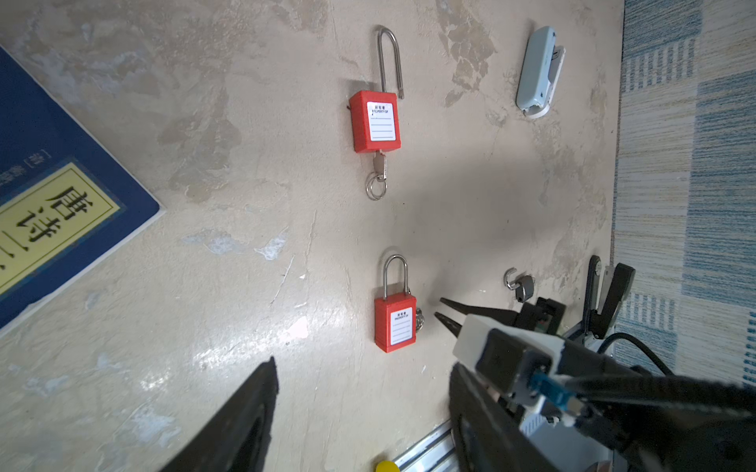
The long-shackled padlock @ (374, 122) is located 0.19 m from the end effector's fingertips.
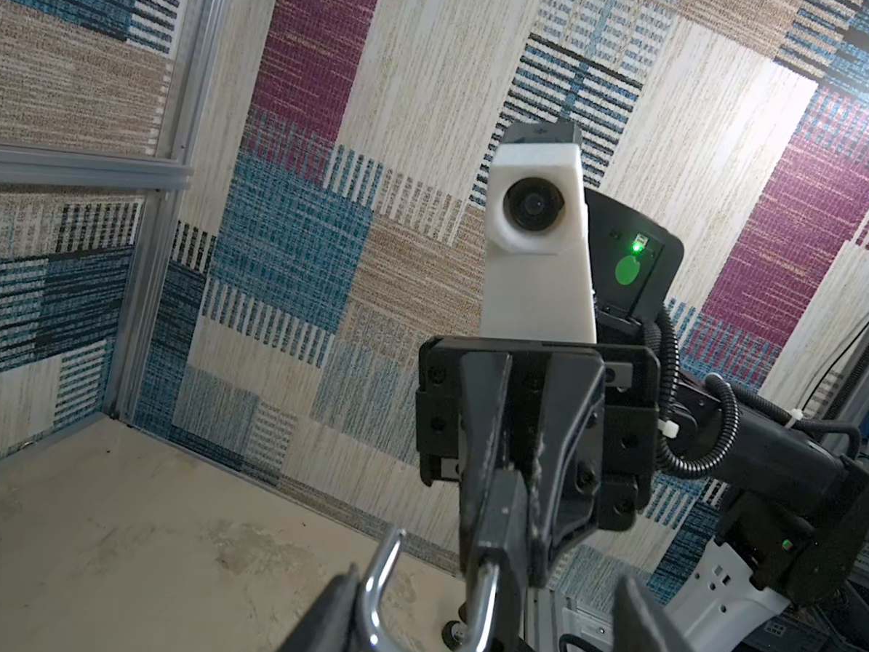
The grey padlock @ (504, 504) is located 0.03 m from the end effector's fingertips.
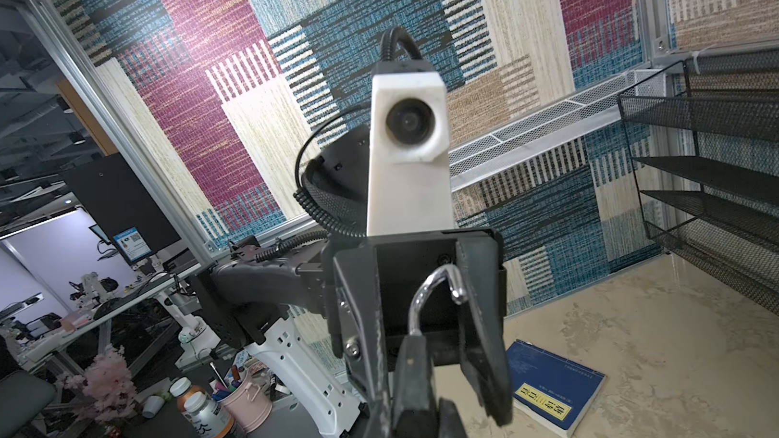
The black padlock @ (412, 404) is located 0.02 m from the end effector's fingertips.
